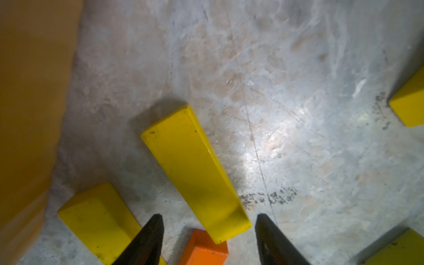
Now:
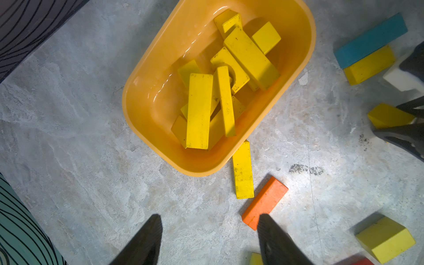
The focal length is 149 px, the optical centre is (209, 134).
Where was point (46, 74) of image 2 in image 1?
out of view
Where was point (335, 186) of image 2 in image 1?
[323, 210]
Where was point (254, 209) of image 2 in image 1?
out of view
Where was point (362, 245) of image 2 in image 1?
out of view
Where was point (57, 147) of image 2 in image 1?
out of view
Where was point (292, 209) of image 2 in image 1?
[248, 264]
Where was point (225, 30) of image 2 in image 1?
out of view
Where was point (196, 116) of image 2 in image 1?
out of view
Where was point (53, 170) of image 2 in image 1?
out of view
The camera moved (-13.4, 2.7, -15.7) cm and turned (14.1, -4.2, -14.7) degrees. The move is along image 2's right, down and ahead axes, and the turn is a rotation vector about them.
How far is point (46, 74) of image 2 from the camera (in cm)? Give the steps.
Same point in image 1: out of view, so can't triangulate
Estimated depth ≈ 26.4 cm
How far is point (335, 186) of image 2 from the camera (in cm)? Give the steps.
Same point in image 1: (323, 210)
Lens distortion: small, but non-square pixels can throw off triangulation
Estimated depth ≈ 25.3 cm
